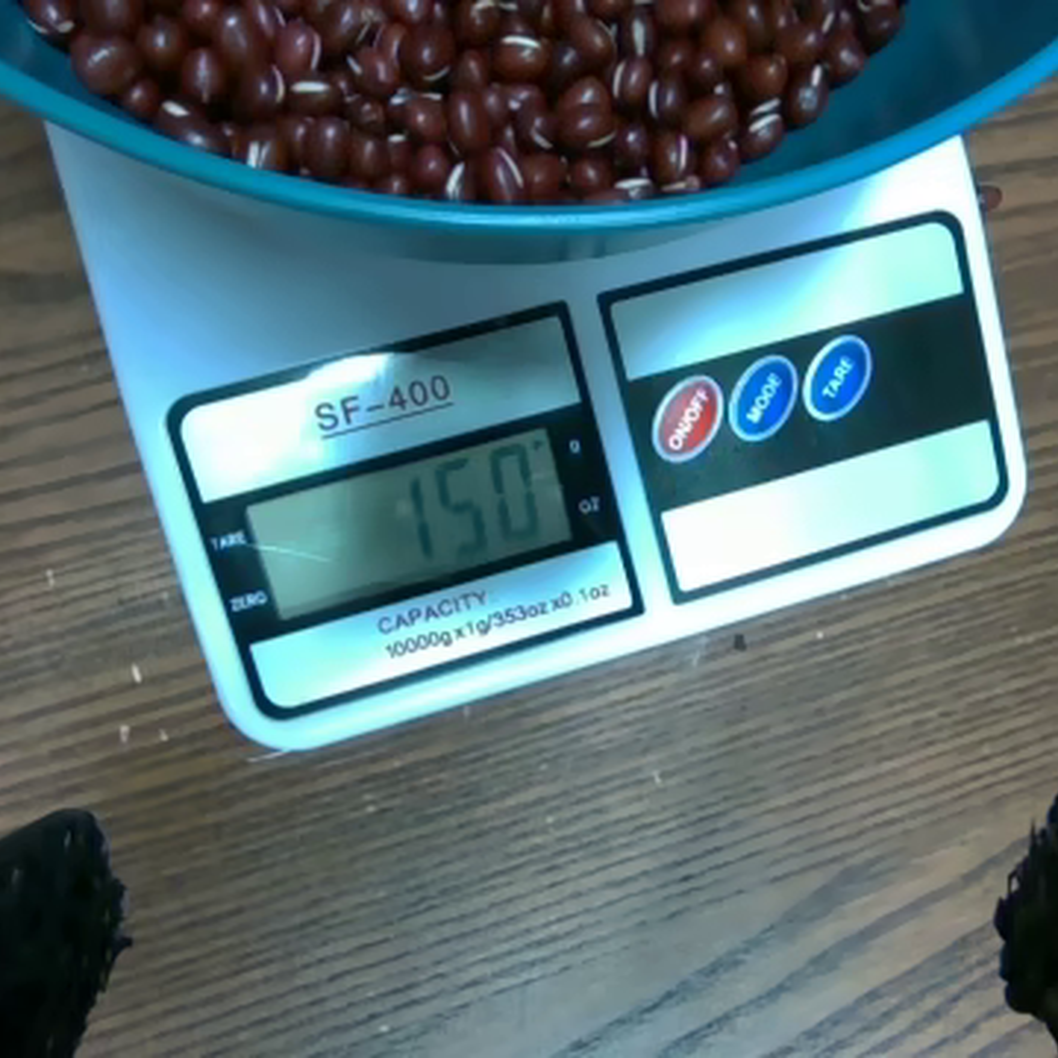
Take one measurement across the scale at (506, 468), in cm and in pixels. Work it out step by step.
Physical size ≈ 15.1 cm
Edges: (140, 450), (977, 213)
Size in pixels = sqrt((977 - 140)^2 + (450 - 213)^2) = 870 px
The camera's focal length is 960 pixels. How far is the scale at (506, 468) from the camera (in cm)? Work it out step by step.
Distance from the camera = focal length * physical size / size in pixels = 960 * 15.1 / 870 = 16.7 cm
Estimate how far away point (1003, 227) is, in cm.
19.6
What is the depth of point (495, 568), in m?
0.17
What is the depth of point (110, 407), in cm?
17.2
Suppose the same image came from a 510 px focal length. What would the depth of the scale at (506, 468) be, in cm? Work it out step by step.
Distance from the camera = focal length * physical size / size in pixels = 510 * 15.1 / 870 = 8.9 cm
